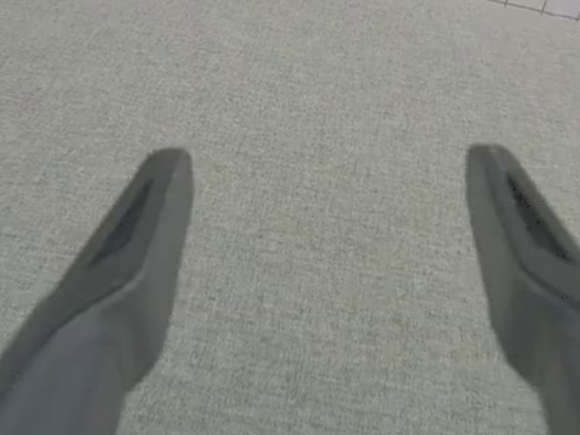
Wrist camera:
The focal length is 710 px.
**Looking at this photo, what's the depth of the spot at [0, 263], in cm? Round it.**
23 cm

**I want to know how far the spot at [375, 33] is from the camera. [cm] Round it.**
35 cm

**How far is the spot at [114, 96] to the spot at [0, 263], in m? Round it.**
0.09 m

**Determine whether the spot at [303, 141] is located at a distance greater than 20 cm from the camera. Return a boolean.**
True

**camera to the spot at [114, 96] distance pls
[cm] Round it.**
29 cm

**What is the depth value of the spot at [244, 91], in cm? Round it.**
30 cm

